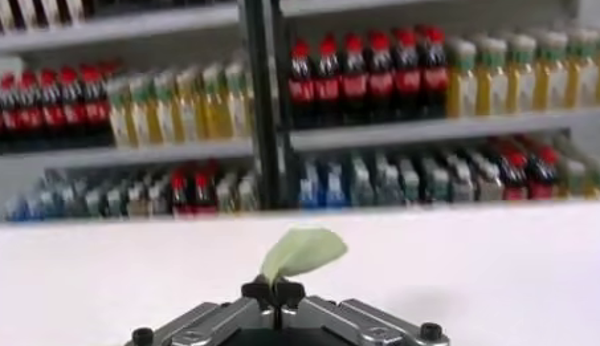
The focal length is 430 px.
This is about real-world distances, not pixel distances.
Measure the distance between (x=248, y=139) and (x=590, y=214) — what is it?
0.886 meters

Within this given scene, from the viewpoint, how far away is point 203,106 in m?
1.260

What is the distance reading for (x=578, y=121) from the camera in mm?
1174

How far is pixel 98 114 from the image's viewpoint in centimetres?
126.6

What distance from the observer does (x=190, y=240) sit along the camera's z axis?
499 millimetres

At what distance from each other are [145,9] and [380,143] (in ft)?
2.718

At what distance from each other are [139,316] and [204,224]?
17.6 cm

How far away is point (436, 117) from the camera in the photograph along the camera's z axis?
123.2cm

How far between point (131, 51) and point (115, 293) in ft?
4.220

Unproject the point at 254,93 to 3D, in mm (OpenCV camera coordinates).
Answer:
(-118, -203, 1117)

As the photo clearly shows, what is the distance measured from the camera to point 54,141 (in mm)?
1303

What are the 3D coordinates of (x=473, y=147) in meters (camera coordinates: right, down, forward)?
(0.543, -0.078, 1.424)

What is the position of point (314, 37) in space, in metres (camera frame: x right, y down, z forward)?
(0.043, -0.437, 1.437)

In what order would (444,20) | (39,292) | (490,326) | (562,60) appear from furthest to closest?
(444,20)
(562,60)
(39,292)
(490,326)

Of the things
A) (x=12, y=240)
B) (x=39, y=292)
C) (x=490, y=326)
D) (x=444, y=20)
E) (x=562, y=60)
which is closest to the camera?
(x=490, y=326)

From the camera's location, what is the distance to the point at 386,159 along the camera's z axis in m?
1.384

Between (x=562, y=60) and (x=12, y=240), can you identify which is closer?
(x=12, y=240)

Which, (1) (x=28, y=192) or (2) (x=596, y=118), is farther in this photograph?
(1) (x=28, y=192)

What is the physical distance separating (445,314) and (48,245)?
1.500 ft

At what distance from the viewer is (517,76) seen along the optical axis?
3.840 feet

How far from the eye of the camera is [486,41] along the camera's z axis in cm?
118.8

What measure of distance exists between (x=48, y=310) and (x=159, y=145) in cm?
94.0

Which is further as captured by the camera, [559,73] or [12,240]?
[559,73]
